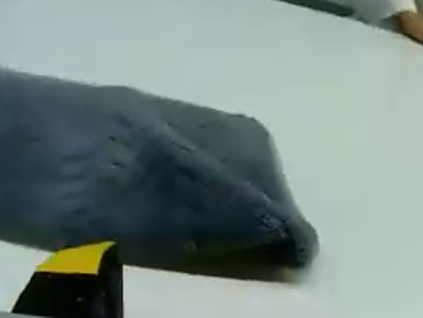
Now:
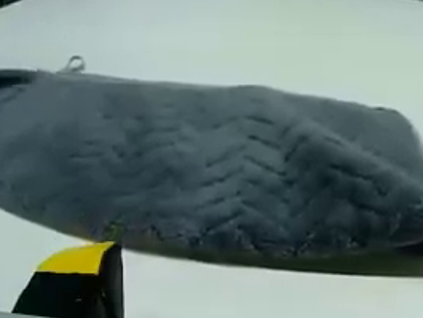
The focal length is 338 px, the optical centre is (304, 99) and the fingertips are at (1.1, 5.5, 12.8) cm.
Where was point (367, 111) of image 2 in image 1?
[224, 118]
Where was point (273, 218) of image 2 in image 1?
[121, 216]
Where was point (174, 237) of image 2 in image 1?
[36, 229]
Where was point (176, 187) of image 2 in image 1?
[40, 182]
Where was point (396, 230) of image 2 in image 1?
[229, 236]
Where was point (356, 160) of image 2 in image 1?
[198, 165]
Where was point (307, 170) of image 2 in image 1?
[154, 172]
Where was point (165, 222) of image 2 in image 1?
[28, 215]
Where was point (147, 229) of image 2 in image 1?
[14, 220]
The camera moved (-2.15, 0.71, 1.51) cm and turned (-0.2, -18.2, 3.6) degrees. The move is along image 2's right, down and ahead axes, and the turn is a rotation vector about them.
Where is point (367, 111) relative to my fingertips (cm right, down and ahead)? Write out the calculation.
Same point in image 1: (224, 118)
Lens distortion: small
With the camera's turn undone = (224, 118) rotated by (0.2, 18.2, -3.6) degrees = (334, 118)
Parallax in x = 334 - 367 = -33 px
Pixels from centre = 334 - 304 = 30 px
Depth = (focal length * move right - pixels from centre * move ahead) / parallax = (338 * (-2.15) - 30 * 1.51) / (-33) = (-726.7 - 45.3) / (-33) = -772 / (-33) = 23.4 cm
Right of the camera = (x - centre x) * depth / focal length = (367 - 304) * 23.4 / 338 = 4.4 cm
Down from the camera = (y - centre y) * depth / focal length = (111 - 99) * 23.4 / 338 = 0.8 cm
From the fingertips = (right, down, depth) - fingertips = (4.4, 0.8, 23.4) - (1.1, 5.5, 12.8) = (3.3, -4.7, 10.6) cm
Between the fingers? no
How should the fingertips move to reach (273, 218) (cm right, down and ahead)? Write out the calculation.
Same point in image 1: (121, 216)
Lens distortion: too large to triangulate
Depth by eye ≈ 15.3 cm
Right of the camera ≈ -1.4 cm
Down from the camera ≈ 5.6 cm
From the fingertips = (right, down, depth) - fingertips = (-1.4, 5.6, 15.3) - (1.1, 5.5, 12.8) = (-2.5, 0.1, 2.5) cm
Between the fingers? no
